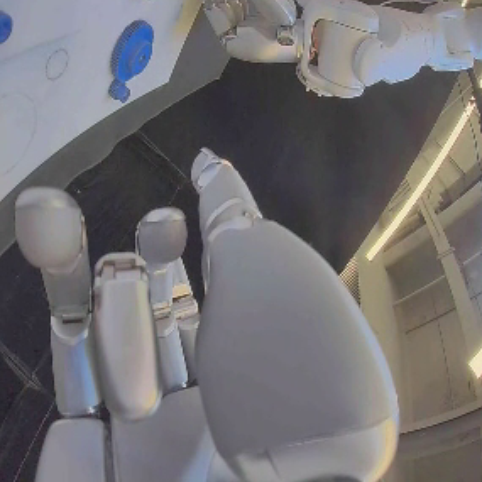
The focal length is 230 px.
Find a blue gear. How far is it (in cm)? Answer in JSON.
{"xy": [134, 46], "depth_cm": 19.2}
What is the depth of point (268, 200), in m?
1.17
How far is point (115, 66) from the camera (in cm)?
19.5
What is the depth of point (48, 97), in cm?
14.2
